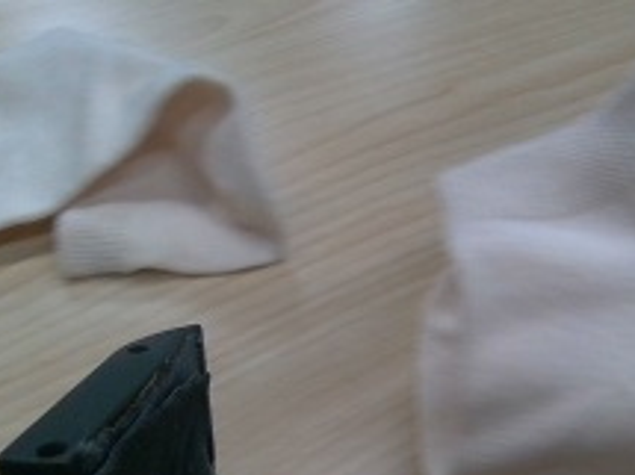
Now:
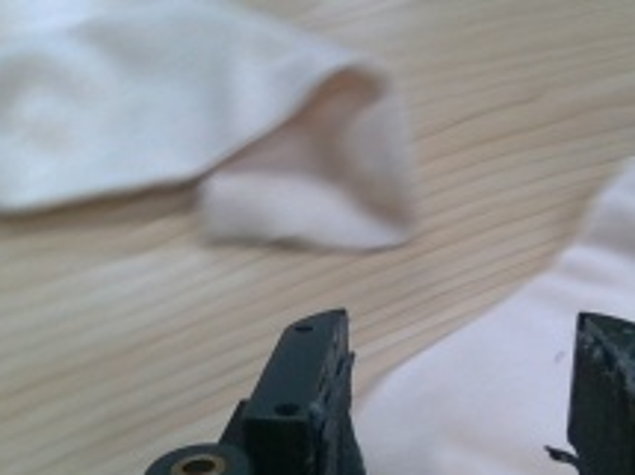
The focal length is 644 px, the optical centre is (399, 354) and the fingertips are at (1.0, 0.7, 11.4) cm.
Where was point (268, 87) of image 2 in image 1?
[122, 113]
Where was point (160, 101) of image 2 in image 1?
[25, 141]
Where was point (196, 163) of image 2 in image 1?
[48, 200]
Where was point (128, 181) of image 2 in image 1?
out of view
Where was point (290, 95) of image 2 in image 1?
[137, 119]
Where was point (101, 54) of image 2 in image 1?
out of view
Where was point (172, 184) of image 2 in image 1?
[29, 223]
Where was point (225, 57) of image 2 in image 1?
[85, 88]
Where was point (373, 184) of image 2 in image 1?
[237, 202]
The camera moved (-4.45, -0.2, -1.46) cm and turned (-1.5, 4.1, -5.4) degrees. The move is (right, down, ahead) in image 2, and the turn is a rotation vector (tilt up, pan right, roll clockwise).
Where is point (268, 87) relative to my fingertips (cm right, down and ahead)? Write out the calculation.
Match in image 1: (122, 113)
Lens distortion: small
Corrected for the turn = (122, 113) rotated by (1.5, -4.1, 5.4) degrees = (88, 57)
Parallax in x = 88 - 268 = -180 px
Pixels from centre = 88 - 399 = -311 px
Depth = (focal length · move right - pixels from centre · move ahead) / parallax = (644 · (-4.45) - (-311) · (-1.46)) / (-180) = (-2865.8 - 454.06) / (-180) = -3319.86 / (-180) = 18.4 cm
Right of the camera = (x - centre x) · depth / focal length = (268 - 399) · 18.4 / 644 = -3.7 cm
Down from the camera = (y - centre y) · depth / focal length = (87 - 354) · 18.4 / 644 = -7.6 cm
From the fingertips = (right, down, depth) - fingertips = (-3.7, -7.6, 18.4) - (1.0, 0.7, 11.4) = (-4.7, -8.3, 7.0) cm
Would closing now pinch that exact spot? no
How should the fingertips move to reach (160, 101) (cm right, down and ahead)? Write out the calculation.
Match in image 1: (25, 141)
Lens distortion: small
Corrected for the turn = (25, 141) rotated by (1.5, -4.1, 5.4) degrees = (-19, 73)
Parallax in x = -19 - 160 = -179 px
Pixels from centre = -19 - 399 = -418 px
Depth = (focal length · move right - pixels from centre · move ahead) / parallax = (644 · (-4.45) - (-418) · (-1.46)) / (-179) = (-2865.8 - 610.28) / (-179) = -3476.08 / (-179) = 19.4 cm
Right of the camera = (x - centre x) · depth / focal length = (160 - 399) · 19.4 / 644 = -7.2 cm
Down from the camera = (y - centre y) · depth / focal length = (101 - 354) · 19.4 / 644 = -7.6 cm
From the fingertips = (right, down, depth) - fingertips = (-7.2, -7.6, 19.4) - (1.0, 0.7, 11.4) = (-8.2, -8.3, 8.0) cm
Would closing now pinch that exact spot? no
